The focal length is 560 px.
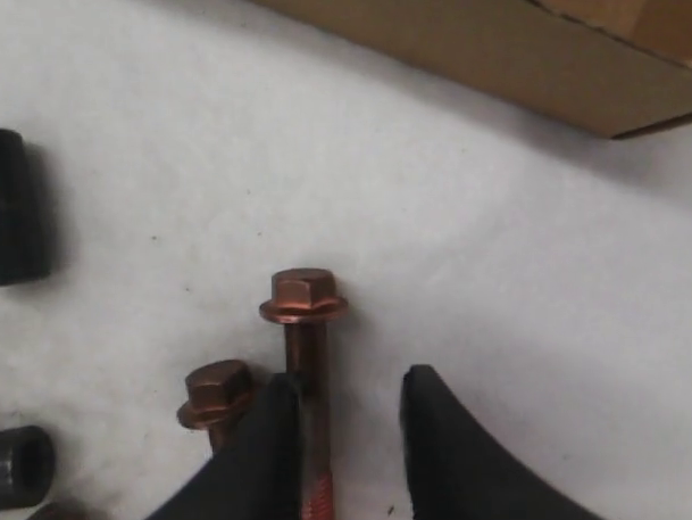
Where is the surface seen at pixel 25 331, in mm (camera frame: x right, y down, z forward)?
(-77, 17, 137)

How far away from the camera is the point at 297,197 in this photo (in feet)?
0.436

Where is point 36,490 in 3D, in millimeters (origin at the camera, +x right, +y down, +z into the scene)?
(-72, 54, 133)

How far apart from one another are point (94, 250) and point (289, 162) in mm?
51

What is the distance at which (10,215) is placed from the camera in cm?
12.5

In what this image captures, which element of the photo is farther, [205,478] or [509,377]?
[509,377]

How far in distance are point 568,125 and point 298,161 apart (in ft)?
0.210

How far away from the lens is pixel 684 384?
0.137 meters

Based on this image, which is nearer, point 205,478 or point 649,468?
point 205,478

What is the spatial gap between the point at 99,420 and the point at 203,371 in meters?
0.033

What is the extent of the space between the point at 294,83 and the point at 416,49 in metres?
0.030

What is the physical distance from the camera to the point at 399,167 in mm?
132

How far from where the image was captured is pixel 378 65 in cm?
12.9

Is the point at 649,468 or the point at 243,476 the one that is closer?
the point at 243,476

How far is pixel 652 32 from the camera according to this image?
0.411 ft

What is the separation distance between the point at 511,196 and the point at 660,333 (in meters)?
0.049

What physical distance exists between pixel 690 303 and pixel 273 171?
10.5 centimetres

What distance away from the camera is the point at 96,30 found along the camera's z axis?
129 millimetres

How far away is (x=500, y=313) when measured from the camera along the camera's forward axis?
135 mm

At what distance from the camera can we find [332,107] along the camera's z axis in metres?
0.130

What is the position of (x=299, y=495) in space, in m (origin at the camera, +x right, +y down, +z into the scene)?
(-0.008, 0.042, 0.103)
